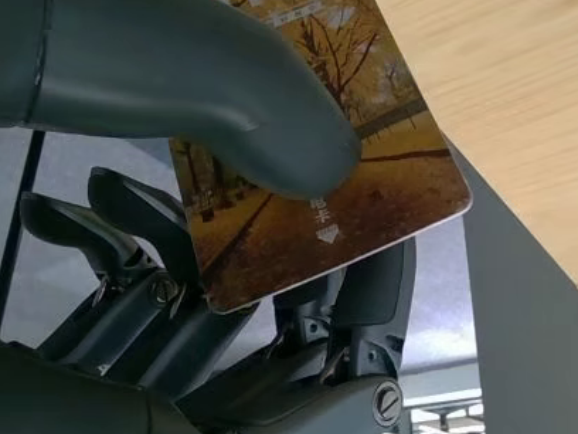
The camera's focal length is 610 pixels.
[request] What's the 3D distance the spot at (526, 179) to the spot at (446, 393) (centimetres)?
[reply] The distance is about 369.2 cm.
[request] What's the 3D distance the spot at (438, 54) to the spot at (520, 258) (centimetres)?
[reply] The distance is about 89.2 cm.
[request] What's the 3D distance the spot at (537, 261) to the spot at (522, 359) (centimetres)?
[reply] The distance is about 18.2 cm.
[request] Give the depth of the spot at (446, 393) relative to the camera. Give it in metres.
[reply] Depth: 3.732 m.
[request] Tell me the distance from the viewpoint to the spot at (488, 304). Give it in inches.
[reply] It's roughly 40.8 in from the lens.
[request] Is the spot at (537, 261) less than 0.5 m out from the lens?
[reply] No
